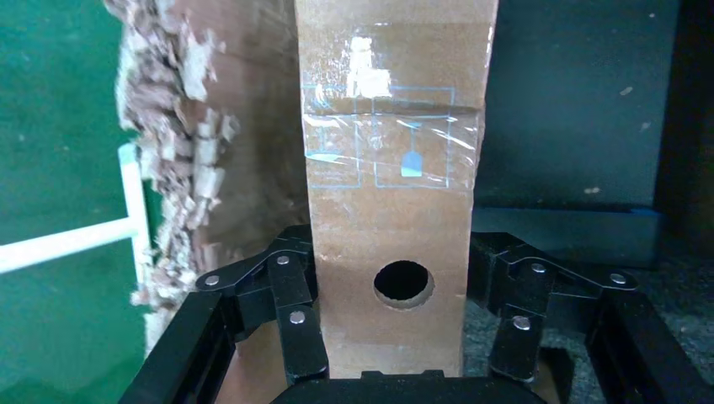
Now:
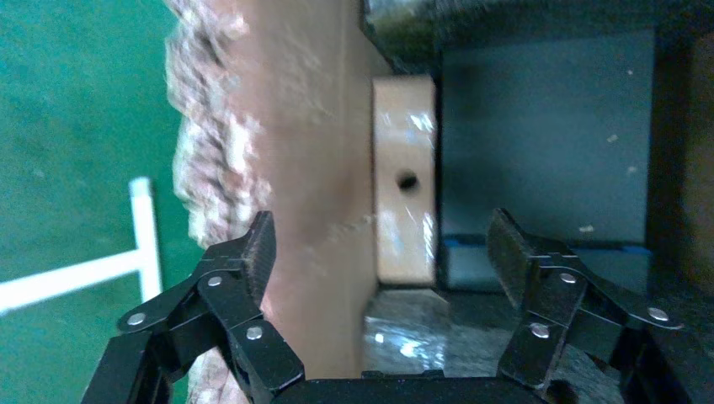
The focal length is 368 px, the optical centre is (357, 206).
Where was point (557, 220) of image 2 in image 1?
[562, 180]
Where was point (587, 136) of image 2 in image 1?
[598, 89]
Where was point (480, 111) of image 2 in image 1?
hidden
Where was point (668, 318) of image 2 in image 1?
on the gripper
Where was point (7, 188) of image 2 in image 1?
out of view
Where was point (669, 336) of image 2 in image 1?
on the gripper
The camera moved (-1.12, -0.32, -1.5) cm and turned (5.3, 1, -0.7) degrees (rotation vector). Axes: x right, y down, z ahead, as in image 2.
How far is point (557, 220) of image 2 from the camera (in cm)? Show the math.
Same point in image 1: (562, 180)
Lens distortion: small
Corrected for the turn = (562, 180) rotated by (-5.3, -1, 0.7) degrees = (553, 217)
Shift in x = 553 - 557 = -4 px, too small to triangulate
Depth ≈ 33.3 cm
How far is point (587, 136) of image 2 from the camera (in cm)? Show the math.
Same point in image 1: (598, 89)
Lens distortion: small
Corrected for the turn = (598, 89) rotated by (-5.3, -1, 0.7) degrees = (584, 129)
Shift in y = 129 - 136 = -7 px, too small to triangulate
Depth ≈ 31.8 cm
